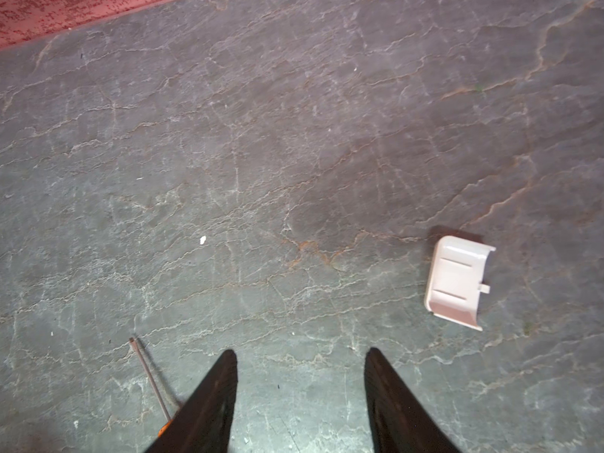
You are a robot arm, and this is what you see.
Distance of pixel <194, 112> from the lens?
about 262 mm
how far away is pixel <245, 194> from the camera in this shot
about 235 mm
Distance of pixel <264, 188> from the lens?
about 233 mm
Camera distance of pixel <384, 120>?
about 225 mm
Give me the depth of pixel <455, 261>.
about 189 mm
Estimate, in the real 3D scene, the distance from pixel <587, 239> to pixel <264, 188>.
about 244 mm
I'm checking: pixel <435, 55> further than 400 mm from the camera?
no
